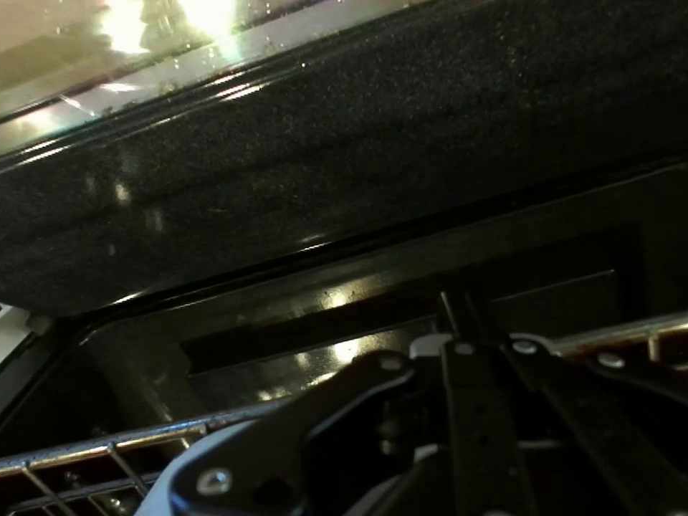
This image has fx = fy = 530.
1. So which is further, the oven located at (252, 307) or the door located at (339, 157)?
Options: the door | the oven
the oven
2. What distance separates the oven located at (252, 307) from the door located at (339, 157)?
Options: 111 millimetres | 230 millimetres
230 millimetres
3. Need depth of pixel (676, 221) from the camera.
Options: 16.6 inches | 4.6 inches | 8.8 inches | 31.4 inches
16.6 inches
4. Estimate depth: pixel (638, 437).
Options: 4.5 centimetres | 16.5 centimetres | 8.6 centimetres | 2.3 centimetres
8.6 centimetres
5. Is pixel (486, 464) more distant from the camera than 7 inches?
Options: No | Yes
No
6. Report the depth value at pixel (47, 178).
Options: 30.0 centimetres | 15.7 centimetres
30.0 centimetres
